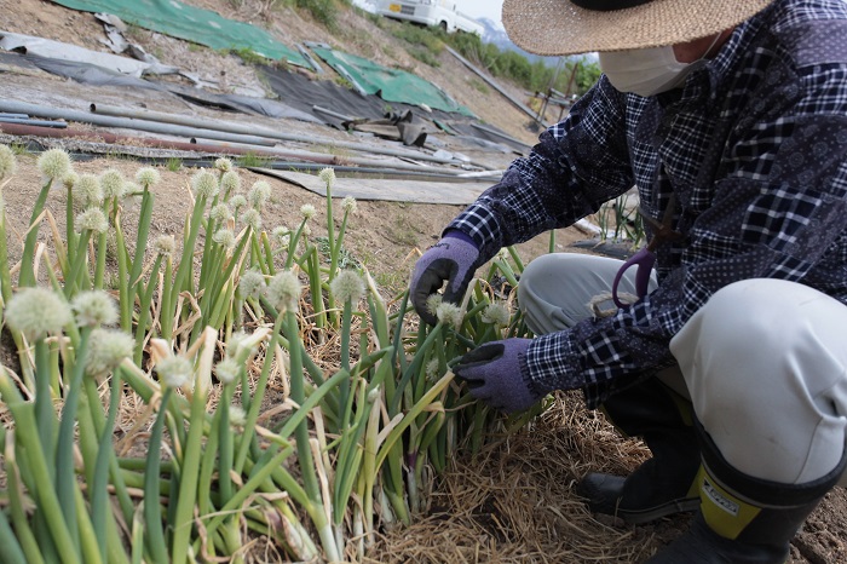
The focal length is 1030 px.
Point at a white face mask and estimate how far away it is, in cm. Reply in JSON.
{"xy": [649, 69], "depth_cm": 167.6}
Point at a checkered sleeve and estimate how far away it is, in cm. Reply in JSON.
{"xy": [555, 177], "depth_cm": 197.7}
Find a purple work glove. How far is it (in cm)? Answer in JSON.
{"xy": [443, 270], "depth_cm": 186.9}
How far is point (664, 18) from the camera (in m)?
1.59
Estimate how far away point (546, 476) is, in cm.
186.2
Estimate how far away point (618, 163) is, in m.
1.95
